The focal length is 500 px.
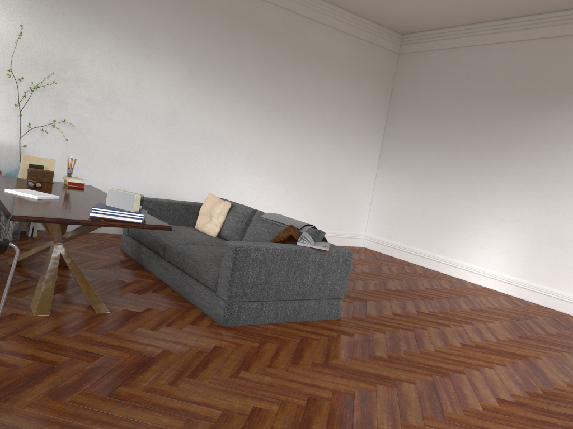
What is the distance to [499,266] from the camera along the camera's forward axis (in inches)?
288

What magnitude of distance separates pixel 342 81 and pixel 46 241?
5380mm

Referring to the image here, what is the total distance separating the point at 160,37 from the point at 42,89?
65.3 inches

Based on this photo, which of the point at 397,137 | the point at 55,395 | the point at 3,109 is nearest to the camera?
the point at 55,395

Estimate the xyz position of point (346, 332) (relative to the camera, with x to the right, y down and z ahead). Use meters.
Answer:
(0.51, 0.91, 4.19)

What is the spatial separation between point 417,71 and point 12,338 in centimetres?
779

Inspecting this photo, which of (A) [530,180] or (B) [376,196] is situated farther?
(B) [376,196]

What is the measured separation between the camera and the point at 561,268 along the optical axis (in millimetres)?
6598

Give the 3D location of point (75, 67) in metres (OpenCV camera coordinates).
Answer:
(-2.60, -1.94, 6.10)

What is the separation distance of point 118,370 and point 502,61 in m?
7.09

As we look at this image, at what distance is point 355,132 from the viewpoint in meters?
8.90

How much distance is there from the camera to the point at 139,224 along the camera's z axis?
337 centimetres

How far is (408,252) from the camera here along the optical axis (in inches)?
340

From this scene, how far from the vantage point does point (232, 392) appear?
110 inches

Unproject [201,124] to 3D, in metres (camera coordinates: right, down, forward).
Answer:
(-1.24, -1.47, 7.19)

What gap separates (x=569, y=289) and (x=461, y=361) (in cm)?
344

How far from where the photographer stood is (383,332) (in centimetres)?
438

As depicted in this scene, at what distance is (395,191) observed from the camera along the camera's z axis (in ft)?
29.6

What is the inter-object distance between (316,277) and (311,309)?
0.29 meters

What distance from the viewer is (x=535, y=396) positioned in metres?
3.48

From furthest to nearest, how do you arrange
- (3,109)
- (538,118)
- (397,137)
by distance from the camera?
(397,137) > (538,118) > (3,109)

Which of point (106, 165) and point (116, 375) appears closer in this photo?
point (116, 375)

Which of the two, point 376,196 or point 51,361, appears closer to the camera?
point 51,361
